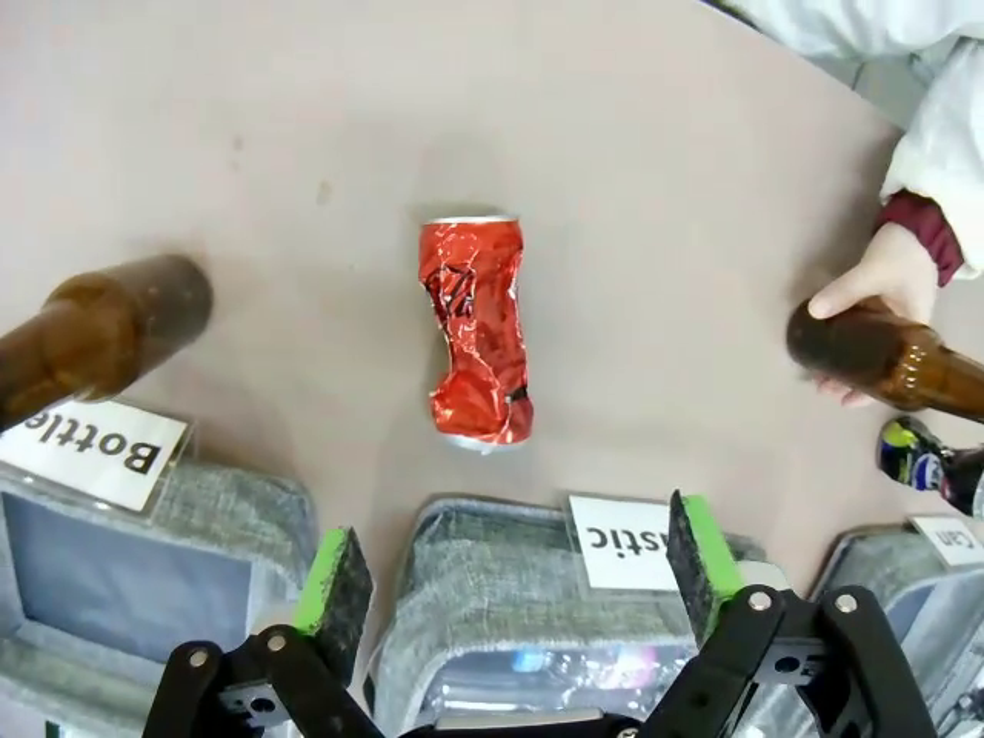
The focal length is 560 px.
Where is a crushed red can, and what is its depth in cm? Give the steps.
Location: (469, 254)
Opposite edges: (467, 217), (482, 450)
Apparent span = sqrt((482 - 467)**2 + (450 - 217)**2) = 233 px
Actual span ~ 11.9 cm
Distance = focal length * actual span / apparent span = 560 * 11.9 / 233 = 28.6 cm
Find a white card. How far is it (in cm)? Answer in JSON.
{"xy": [623, 534], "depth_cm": 33.6}
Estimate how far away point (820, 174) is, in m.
0.328
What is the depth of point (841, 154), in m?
0.327
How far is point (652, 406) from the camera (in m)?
0.352
